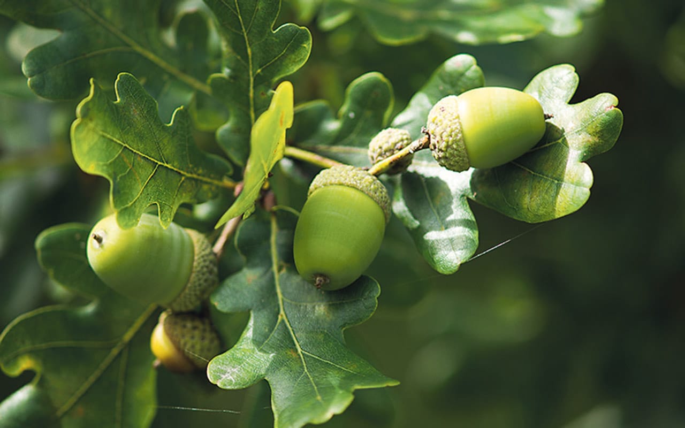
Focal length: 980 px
How far is pixel x=451, y=15 from pixel x=130, y=97?
Options: 5 in | 3 in | 8 in

5 in

How far away does the acorn cap at x=354, y=182 sit from the point where this was shot?
Options: 17 in | 8 in

8 in

How far apart, point to point, are pixel x=261, y=9 and pixel x=578, y=144? No need to be exact.

3 in

Answer this for the image: pixel x=130, y=97 closer to the camera than pixel x=451, y=15?
Options: No | Yes

Yes

If I'm looking through this camera, how far away is pixel x=578, y=144?
Options: 2 in | 14 in | 8 in | 4 in

8 in

How far does pixel x=261, y=9 lie from the point of view of this shot?
Options: 2 in | 17 in | 4 in | 8 in

8 in

